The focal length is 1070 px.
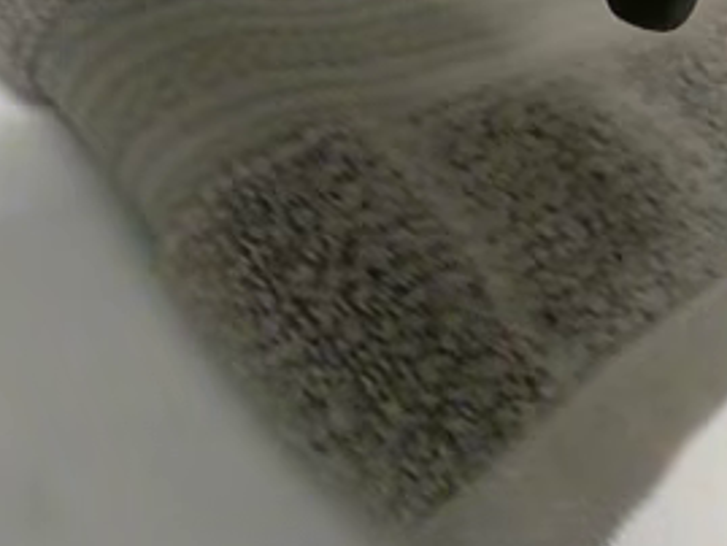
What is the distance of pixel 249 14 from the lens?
0.183 meters

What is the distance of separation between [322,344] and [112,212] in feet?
0.121

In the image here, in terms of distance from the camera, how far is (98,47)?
16.5 cm

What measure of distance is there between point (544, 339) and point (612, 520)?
32 mm

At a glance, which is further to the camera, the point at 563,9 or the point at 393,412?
the point at 563,9

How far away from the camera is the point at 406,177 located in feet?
0.602

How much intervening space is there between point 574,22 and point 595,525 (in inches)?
4.49

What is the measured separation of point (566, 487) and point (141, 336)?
71mm

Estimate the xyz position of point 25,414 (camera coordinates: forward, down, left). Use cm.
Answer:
(13.4, 1.8, 4.3)

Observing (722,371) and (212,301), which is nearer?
(212,301)

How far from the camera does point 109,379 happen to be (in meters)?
0.143

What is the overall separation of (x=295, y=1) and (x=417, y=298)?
60 millimetres

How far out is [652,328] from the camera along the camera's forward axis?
0.654 ft

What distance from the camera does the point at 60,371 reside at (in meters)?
0.140

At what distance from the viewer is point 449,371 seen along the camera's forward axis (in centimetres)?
16.8

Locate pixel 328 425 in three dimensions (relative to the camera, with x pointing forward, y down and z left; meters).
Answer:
(0.155, 0.022, 0.005)

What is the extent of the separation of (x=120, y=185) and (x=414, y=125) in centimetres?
5.7

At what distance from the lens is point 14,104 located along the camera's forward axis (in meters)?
0.159

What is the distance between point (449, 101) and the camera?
0.200 meters

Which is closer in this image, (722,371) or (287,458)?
(287,458)

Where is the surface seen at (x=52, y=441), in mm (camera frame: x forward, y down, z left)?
(134, 21, 39)
